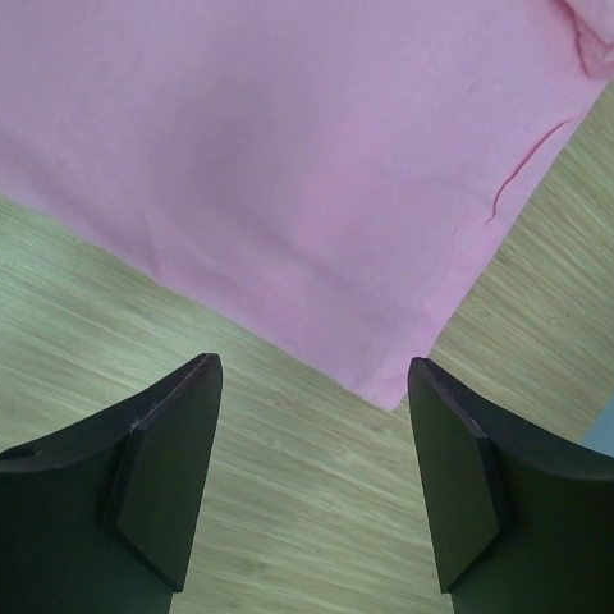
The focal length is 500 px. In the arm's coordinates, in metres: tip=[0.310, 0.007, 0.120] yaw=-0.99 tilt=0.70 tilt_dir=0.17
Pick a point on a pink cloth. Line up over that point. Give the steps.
Pink cloth: at (316, 166)
Spot straight below the gripper: (245, 292)
Gap right in the image ≈ 0.036 m
Gap up in the image ≈ 0.060 m
Image right, in the arm's axes = (cos(yaw), sin(yaw)) = (cos(-0.99), sin(-0.99)) = (0.549, -0.836)
Image up, in the arm's axes = (-sin(yaw), cos(yaw)) = (0.836, 0.549)
Move = gap right * image right + gap up * image up = 0.036 * (0.549, -0.836) + 0.060 * (0.836, 0.549) = (0.070, 0.003) m
New position = tip + move = (0.310, 0.007) + (0.070, 0.003) = (0.380, 0.010) m
Distance to move = sqrt(0.070^2 + 0.003^2) = 0.070 m
Lined up before the move (within 0.02 m)? 0.070 >= 0.02, so no
